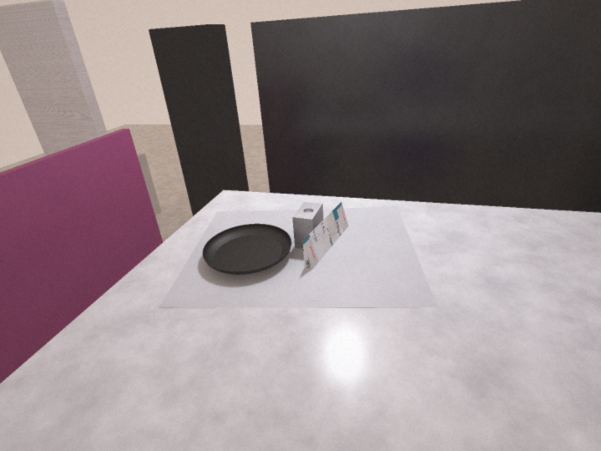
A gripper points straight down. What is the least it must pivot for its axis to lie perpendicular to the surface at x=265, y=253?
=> 0°
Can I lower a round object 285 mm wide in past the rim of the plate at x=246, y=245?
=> no
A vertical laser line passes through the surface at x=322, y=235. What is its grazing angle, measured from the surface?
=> 17°
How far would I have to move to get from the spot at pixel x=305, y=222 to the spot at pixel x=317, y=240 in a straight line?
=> 36 mm
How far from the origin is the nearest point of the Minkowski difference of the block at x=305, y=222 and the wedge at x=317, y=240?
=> 8 mm
